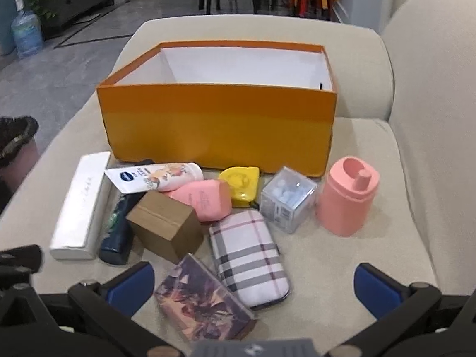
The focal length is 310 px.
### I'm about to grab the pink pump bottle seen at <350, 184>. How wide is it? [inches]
2.1 in

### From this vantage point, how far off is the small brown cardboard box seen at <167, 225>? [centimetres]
27.3 cm

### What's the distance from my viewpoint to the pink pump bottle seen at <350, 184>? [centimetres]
29.0 cm

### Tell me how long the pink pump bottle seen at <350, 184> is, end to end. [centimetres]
8.3 cm

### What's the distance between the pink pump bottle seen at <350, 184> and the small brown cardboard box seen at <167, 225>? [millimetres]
177 mm

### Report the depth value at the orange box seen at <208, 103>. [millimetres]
329 mm

